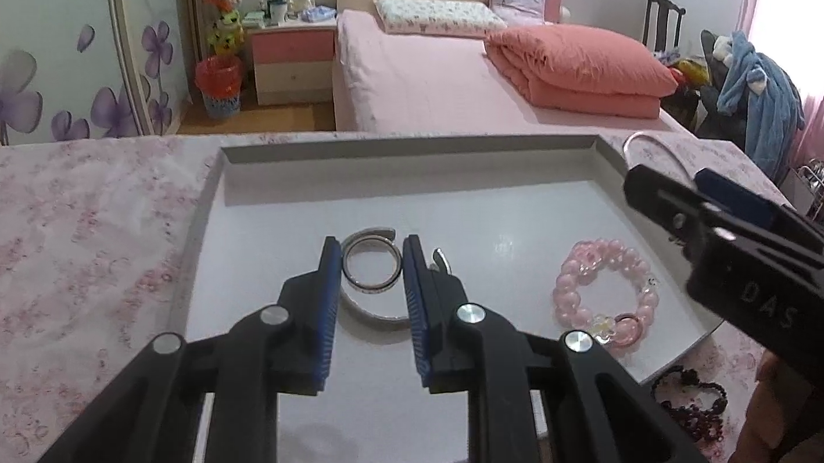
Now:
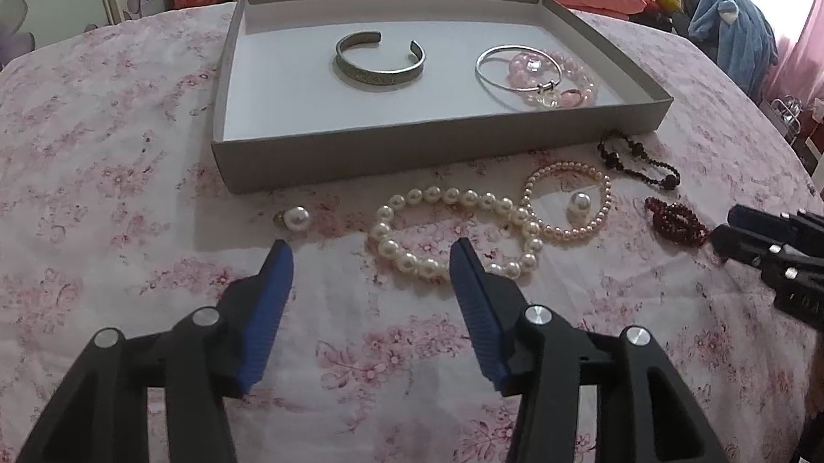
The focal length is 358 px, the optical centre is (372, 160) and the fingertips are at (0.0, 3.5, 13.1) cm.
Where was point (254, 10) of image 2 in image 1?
[237, 171]
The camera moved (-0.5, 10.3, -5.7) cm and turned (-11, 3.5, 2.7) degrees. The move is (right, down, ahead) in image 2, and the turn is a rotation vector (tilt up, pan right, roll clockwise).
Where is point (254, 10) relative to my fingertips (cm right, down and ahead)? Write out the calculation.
Match in image 1: (237, 171)
Lens distortion: too large to triangulate
Depth by eye ≈ 29.3 cm
Right of the camera ≈ -10.7 cm
Down from the camera ≈ -13.7 cm
Offset = (right, down, depth) - fingertips = (-10.7, -13.7, 29.3) - (0.0, 3.5, 13.1) = (-10.7, -17.2, 16.2) cm
If I closed now, would that point be between the fingertips? no
